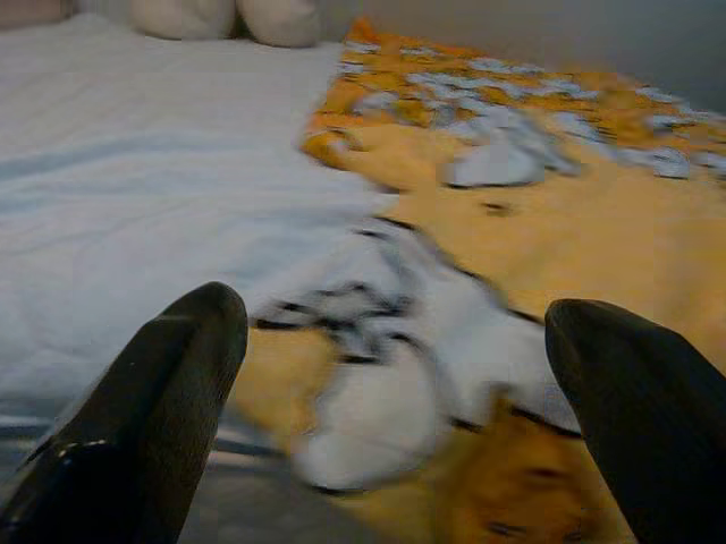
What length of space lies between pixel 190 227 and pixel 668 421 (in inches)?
15.23

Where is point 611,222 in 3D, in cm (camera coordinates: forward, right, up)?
(36.9, 19.9, 3.6)

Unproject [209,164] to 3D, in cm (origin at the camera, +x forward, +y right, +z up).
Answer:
(50.3, -16.9, 11.2)

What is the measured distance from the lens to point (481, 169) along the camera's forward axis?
43.7 cm

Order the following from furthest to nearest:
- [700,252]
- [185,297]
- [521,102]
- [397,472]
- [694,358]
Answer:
1. [521,102]
2. [700,252]
3. [397,472]
4. [185,297]
5. [694,358]

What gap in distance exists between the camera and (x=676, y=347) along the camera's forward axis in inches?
2.86

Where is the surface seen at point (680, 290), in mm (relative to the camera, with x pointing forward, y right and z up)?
(324, 222, -16)

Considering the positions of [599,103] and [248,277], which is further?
[599,103]

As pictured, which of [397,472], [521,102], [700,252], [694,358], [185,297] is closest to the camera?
[694,358]

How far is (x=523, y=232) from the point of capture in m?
0.370

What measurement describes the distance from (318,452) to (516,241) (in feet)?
0.706

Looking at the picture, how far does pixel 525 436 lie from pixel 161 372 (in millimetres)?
289

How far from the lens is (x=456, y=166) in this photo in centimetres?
44.0

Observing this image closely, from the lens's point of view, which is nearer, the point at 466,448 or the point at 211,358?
the point at 211,358

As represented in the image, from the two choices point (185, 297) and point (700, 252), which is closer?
point (185, 297)

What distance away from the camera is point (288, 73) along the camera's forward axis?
0.917 m

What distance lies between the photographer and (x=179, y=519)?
0.071m

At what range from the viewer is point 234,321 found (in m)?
0.099

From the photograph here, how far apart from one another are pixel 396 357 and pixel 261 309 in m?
0.100

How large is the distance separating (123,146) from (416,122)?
39.4cm

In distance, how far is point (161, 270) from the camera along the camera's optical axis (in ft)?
1.171

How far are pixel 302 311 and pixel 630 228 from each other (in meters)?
0.262

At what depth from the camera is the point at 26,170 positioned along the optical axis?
452mm
